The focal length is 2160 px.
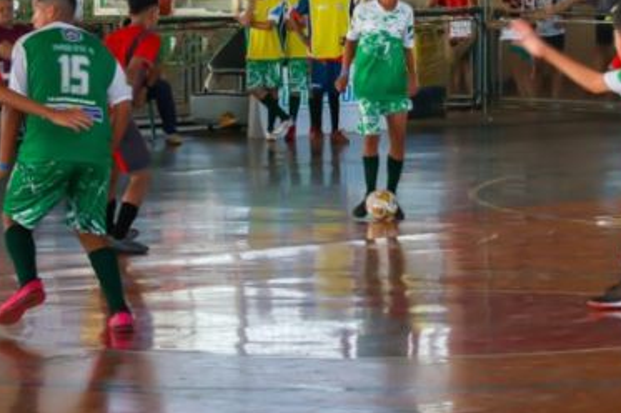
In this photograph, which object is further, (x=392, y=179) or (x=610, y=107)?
(x=610, y=107)

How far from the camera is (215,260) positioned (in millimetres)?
13479

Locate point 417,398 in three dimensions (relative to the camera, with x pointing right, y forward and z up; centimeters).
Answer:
(43, 871, -77)

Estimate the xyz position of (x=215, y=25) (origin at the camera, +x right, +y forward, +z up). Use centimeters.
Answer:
(-113, 2563, 215)

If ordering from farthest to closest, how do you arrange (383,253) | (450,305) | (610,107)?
(610,107) > (383,253) > (450,305)

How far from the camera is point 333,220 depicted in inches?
618

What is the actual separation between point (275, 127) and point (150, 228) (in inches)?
342

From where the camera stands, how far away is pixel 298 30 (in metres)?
23.6

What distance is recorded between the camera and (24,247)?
10.5m

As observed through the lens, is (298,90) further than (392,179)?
Yes

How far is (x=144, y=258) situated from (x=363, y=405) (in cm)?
518

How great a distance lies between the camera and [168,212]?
1644cm

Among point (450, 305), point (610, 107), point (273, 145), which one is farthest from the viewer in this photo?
point (610, 107)

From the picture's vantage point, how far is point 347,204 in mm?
16868

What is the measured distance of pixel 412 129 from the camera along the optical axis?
25.0 m

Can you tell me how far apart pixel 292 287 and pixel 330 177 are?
7.06 metres

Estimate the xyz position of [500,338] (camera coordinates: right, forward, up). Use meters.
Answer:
(0.90, 10.21, -0.62)

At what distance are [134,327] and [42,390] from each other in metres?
1.66

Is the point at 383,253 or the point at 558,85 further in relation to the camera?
the point at 558,85

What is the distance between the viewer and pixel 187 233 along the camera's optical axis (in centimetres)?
1499

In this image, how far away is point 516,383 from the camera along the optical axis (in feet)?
29.6

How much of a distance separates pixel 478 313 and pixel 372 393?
2.27m

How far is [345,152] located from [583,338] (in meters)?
11.9
